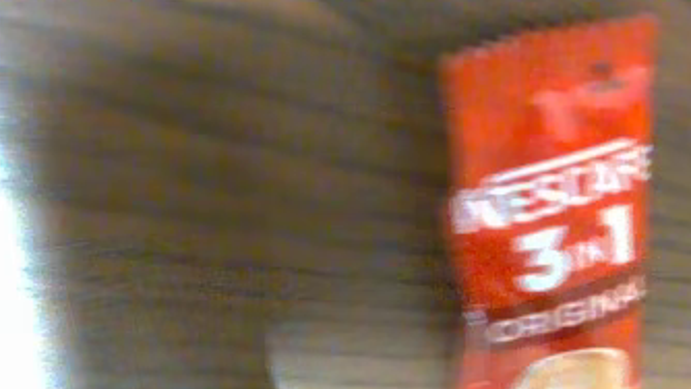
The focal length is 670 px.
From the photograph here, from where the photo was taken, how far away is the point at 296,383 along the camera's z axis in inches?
3.67

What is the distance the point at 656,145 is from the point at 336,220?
4.9 cm

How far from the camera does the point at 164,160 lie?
3.14 inches

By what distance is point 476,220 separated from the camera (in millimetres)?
79

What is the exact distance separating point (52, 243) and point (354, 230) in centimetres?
3.4

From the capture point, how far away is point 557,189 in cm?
7.7

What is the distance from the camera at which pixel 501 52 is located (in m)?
0.077

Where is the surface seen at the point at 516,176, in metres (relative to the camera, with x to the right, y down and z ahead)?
(0.020, -0.002, 0.077)

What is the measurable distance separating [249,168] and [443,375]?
0.043 metres

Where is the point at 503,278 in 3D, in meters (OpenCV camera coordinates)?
(0.020, 0.010, 0.080)

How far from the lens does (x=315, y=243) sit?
0.087 meters

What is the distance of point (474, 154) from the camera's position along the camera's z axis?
0.254ft

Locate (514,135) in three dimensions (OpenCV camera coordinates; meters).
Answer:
(0.020, -0.007, 0.076)

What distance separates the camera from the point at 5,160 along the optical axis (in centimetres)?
7.6

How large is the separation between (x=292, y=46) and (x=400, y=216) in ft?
0.083

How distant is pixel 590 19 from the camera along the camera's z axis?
8.6 centimetres

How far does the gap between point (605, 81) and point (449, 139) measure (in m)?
0.021
